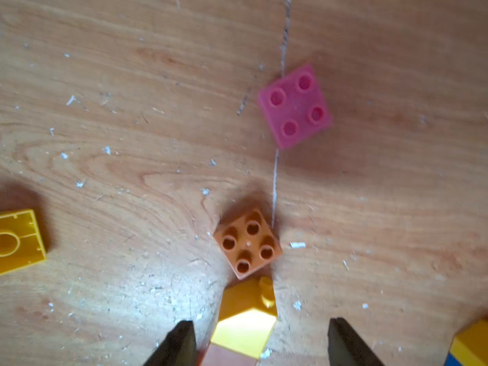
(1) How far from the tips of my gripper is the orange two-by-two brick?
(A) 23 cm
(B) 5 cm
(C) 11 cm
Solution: (B)
